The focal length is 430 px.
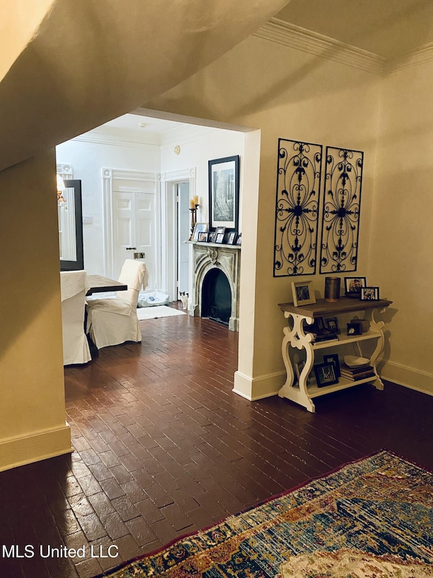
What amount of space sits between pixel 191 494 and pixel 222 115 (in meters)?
2.37

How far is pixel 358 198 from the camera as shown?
3.87 meters

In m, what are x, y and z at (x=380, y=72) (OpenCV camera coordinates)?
(1.43, -1.88, 3.74)

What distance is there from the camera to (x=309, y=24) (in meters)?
3.02

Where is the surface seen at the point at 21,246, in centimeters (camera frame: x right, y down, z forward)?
(-107, -23, 237)

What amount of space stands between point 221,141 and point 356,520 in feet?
16.2

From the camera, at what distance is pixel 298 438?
2850 mm

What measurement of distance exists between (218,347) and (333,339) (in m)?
1.75

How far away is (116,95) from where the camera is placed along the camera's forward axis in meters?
1.07

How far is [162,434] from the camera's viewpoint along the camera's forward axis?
9.39 ft

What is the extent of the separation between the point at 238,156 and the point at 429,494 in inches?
170

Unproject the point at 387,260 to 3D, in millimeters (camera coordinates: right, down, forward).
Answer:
(1537, -256, 3873)

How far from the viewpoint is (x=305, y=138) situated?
3.40 metres

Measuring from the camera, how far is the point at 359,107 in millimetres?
3688

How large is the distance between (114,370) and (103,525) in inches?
83.6

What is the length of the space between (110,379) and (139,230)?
4089 millimetres

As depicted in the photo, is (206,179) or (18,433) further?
(206,179)

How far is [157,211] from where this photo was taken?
761 centimetres

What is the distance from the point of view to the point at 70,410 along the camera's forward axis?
3.20 meters

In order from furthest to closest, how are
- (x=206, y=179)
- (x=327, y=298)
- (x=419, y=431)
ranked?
(x=206, y=179)
(x=327, y=298)
(x=419, y=431)

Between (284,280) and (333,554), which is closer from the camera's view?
(333,554)

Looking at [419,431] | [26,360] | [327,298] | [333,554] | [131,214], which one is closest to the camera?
[333,554]

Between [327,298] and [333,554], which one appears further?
[327,298]
